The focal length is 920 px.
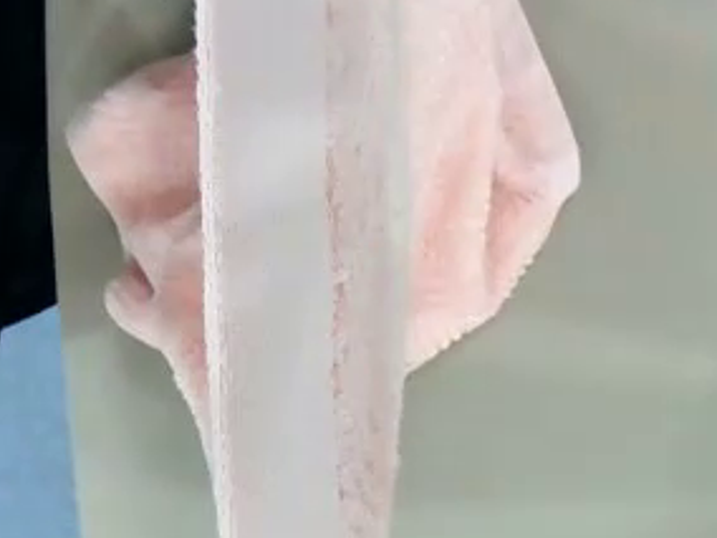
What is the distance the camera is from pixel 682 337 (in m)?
0.49

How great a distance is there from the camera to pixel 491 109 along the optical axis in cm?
48.4

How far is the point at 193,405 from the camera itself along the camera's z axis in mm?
572

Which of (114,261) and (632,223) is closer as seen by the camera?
(632,223)

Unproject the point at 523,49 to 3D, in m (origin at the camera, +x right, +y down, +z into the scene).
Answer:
(0.092, -0.125, 0.503)

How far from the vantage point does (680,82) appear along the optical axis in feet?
1.58

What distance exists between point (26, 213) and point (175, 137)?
183 millimetres

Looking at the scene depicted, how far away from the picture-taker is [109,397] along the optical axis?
0.60 metres

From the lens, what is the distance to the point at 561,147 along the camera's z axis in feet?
1.63

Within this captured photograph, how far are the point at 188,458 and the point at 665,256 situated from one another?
0.33 m

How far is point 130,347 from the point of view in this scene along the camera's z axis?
59.4cm

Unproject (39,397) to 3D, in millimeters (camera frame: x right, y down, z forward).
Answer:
(-611, 236, 1666)

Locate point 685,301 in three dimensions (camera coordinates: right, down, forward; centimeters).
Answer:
(18.2, 1.6, 49.0)

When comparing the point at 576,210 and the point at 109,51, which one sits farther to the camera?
the point at 109,51

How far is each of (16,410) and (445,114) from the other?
145.1cm

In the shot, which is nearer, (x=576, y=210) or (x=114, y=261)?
(x=576, y=210)

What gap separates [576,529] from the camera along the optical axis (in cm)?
51.7

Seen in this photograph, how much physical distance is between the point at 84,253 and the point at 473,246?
0.869ft

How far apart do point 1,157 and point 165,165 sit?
156mm

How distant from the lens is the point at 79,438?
0.61m

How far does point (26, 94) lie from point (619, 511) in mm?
487
